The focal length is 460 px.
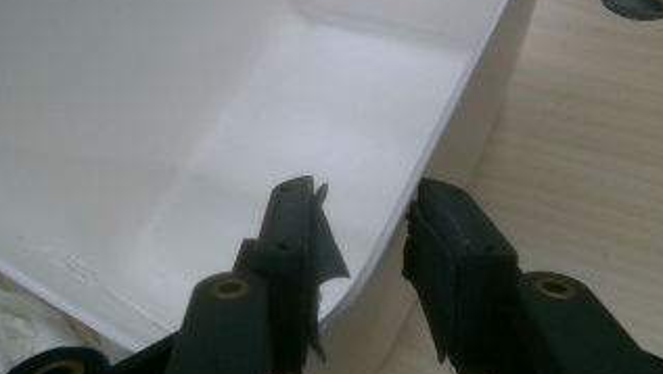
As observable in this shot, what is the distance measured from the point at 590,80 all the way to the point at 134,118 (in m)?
0.274

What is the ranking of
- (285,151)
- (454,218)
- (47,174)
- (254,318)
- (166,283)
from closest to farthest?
(254,318) → (454,218) → (47,174) → (166,283) → (285,151)

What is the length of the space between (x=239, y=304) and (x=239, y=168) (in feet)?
0.732

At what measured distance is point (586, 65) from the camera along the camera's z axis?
11.25 inches

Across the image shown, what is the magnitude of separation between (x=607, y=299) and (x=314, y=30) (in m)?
0.247

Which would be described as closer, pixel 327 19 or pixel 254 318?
pixel 254 318

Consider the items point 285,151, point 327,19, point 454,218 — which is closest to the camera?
point 454,218

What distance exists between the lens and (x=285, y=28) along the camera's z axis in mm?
330

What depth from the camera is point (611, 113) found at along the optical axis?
0.267 m

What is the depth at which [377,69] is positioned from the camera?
0.998 ft

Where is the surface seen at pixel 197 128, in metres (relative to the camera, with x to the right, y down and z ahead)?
(-0.087, -0.038, 0.294)

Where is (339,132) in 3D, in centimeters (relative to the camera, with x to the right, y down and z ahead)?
(0.5, -3.4, 28.5)

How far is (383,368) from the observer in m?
0.218

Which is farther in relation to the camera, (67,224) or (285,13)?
(285,13)

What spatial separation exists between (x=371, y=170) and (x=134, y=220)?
14.3 cm

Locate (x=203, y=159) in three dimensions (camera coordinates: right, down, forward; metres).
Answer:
(-0.081, -0.017, 0.289)

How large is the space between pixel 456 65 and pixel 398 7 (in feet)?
0.183

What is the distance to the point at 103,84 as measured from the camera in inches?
9.47

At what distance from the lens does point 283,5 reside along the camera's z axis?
0.327 metres

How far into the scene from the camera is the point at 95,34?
230 millimetres

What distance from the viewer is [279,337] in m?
0.076

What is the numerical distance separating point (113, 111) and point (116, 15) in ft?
0.166

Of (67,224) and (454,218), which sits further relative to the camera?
(67,224)
